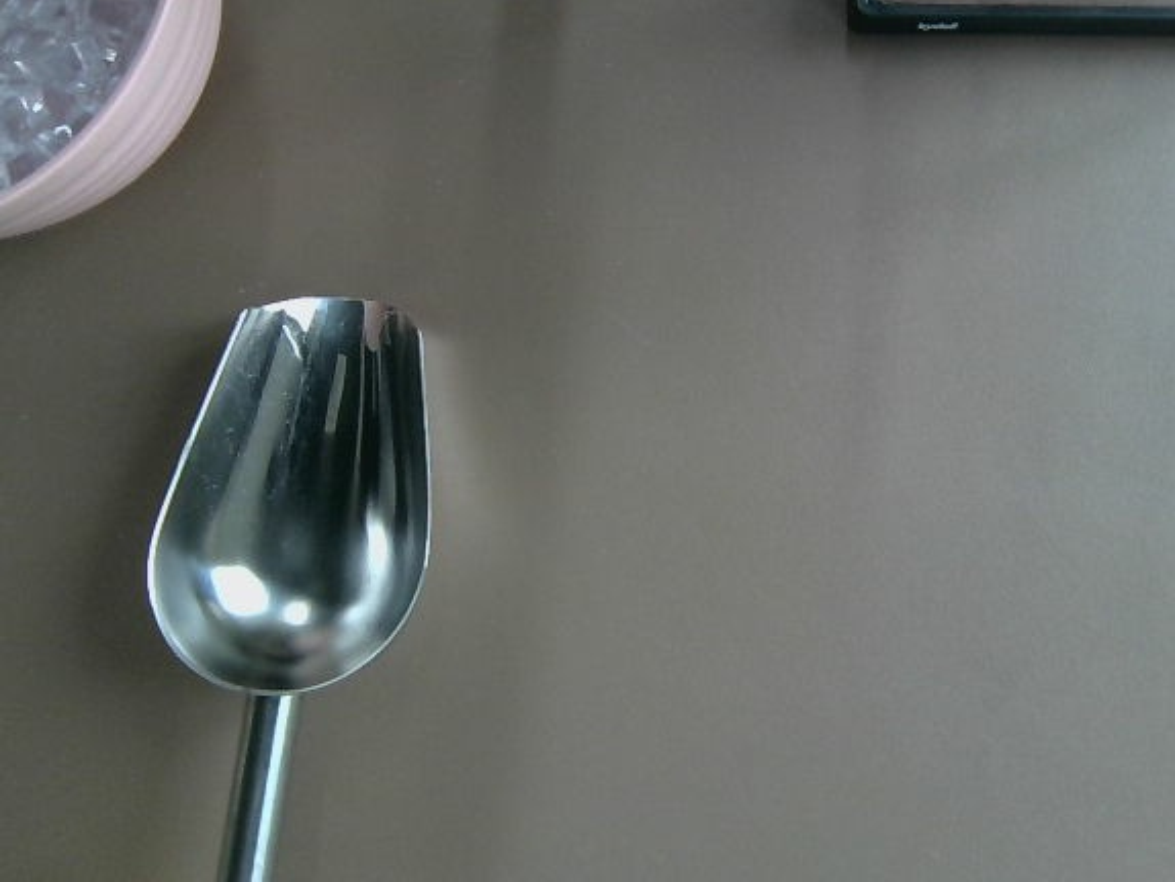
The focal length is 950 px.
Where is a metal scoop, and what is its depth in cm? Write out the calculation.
Position in the image: (289, 545)
Endpoints: (153, 534), (398, 628)
Apparent size = √((398 - 153)² + (628 - 534)²) = 262 px
Actual size ≈ 9.5 cm
Distance from the camera = focal length · actual size / apparent size = 950 · 9.5 / 262 = 34.4 cm
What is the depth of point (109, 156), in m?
0.31
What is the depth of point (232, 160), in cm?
38.6
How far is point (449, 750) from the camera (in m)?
0.37
